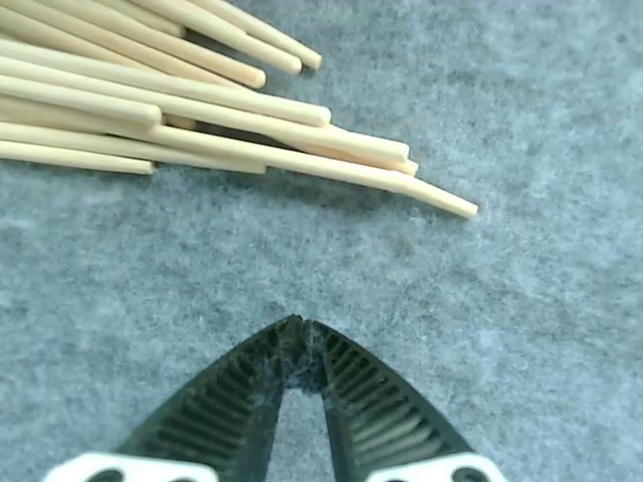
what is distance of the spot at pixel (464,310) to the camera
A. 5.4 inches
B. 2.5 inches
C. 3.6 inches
A
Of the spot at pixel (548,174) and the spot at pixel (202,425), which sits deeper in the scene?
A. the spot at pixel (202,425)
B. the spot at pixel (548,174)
B
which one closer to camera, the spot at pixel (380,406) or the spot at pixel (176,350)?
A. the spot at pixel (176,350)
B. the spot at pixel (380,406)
B
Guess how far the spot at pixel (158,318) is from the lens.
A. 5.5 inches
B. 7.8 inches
A
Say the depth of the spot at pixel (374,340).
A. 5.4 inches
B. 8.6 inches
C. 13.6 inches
A
